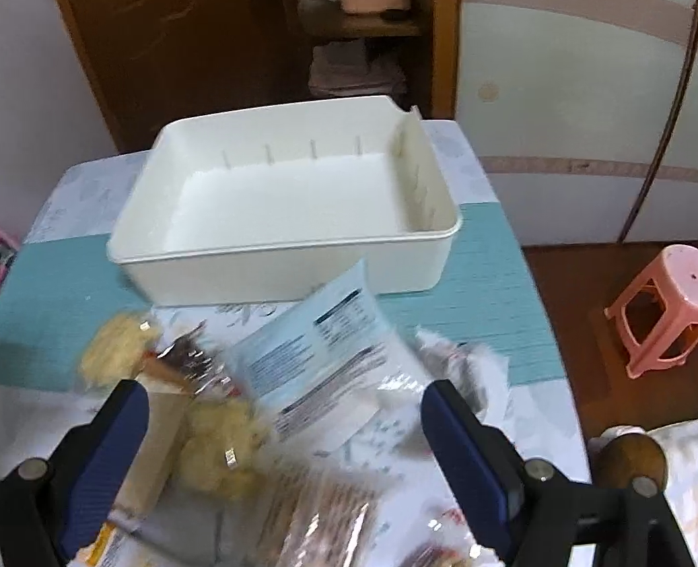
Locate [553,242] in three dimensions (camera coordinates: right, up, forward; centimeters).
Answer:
(70.7, 13.4, 128.7)

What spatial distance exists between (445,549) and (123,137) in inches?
73.62

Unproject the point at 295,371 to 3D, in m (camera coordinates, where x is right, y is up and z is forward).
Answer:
(-0.040, -0.067, 0.305)

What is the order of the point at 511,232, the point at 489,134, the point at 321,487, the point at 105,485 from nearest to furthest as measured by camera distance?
the point at 105,485
the point at 321,487
the point at 511,232
the point at 489,134

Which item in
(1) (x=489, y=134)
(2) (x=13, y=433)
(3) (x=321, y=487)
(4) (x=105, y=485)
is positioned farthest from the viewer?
(1) (x=489, y=134)

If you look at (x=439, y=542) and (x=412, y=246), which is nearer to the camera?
(x=439, y=542)

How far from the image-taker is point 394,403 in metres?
0.274

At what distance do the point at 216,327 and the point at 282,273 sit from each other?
8.9cm

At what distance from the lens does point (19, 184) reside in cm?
96.3

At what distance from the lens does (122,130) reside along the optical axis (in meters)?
1.515

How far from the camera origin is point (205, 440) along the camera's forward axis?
27.3 centimetres

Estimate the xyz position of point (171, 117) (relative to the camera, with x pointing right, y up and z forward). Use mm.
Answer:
(-722, 697, 1502)

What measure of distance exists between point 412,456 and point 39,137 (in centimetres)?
145.8

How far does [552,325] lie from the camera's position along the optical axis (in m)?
1.127

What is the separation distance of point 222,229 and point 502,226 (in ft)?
1.057

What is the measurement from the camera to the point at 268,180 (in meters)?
0.506

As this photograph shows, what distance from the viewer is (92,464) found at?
70 millimetres

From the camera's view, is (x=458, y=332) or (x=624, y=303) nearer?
(x=458, y=332)

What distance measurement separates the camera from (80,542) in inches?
2.28

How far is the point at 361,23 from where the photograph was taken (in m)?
0.814

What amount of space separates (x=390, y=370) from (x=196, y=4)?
146.1 centimetres

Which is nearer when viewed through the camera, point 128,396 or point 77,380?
point 128,396

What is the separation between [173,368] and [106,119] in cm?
162.8
